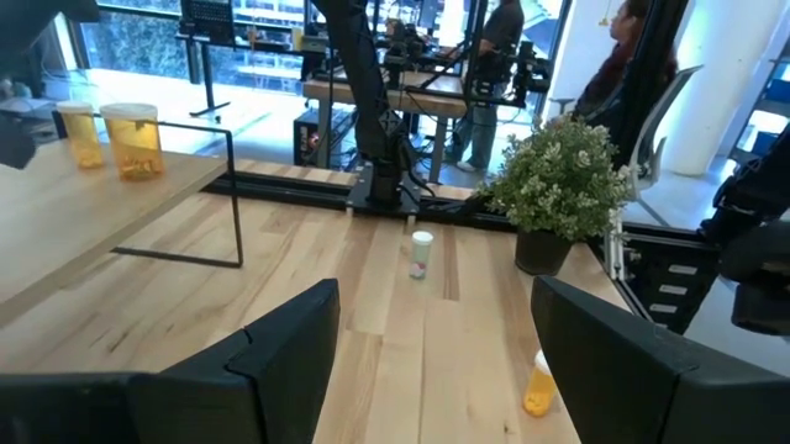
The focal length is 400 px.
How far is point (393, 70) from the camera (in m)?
2.016
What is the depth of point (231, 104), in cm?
408.5
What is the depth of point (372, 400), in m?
0.364
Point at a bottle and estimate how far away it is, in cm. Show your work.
Pixel: (130, 117)
Endpoints: (128, 103), (137, 180)
Span in the image = sqrt((137 - 128)^2 + (180 - 103)^2) = 78 px
Physical span ≈ 7.1 cm
Depth = focal length * physical span / span in the image = 400 * 7.1 / 78 = 36.4 cm
